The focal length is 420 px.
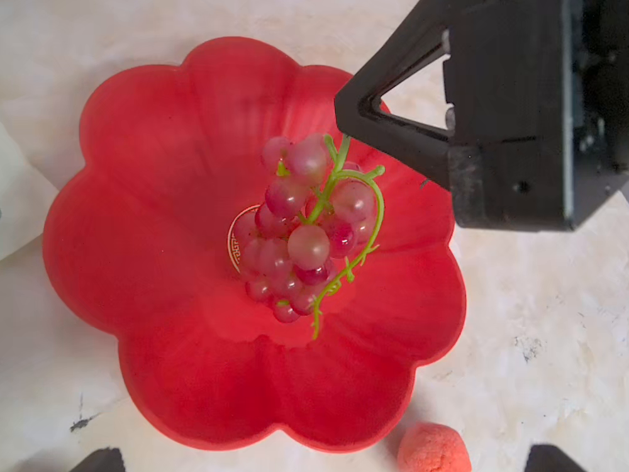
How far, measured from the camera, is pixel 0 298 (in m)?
0.230

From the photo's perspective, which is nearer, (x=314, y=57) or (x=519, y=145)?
(x=519, y=145)

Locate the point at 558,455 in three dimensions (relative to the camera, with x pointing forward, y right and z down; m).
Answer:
(0.084, 0.049, 0.041)

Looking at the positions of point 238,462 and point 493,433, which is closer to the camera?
point 238,462

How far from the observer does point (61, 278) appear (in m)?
0.198

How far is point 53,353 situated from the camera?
0.750ft

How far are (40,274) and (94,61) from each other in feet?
0.501

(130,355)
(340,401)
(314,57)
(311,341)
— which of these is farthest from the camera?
(314,57)

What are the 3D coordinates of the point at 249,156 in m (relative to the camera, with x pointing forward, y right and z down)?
(0.319, -0.049, -0.057)

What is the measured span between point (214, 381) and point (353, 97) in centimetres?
15.7

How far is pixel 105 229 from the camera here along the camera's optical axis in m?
0.230

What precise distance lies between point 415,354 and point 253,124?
0.190 meters

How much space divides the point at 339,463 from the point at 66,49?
32.2cm

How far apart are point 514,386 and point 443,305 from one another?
4.30 inches

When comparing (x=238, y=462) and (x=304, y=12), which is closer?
(x=238, y=462)

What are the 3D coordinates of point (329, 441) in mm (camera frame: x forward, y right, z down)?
(212, 8, 96)

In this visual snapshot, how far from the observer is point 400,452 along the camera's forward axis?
0.849ft

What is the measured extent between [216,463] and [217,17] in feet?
1.062

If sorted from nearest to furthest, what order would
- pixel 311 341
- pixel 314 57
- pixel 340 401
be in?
1. pixel 340 401
2. pixel 311 341
3. pixel 314 57

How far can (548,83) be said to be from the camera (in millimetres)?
81

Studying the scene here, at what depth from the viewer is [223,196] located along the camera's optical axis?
0.980 ft

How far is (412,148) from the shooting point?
14.9 centimetres

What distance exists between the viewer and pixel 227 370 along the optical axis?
0.795ft
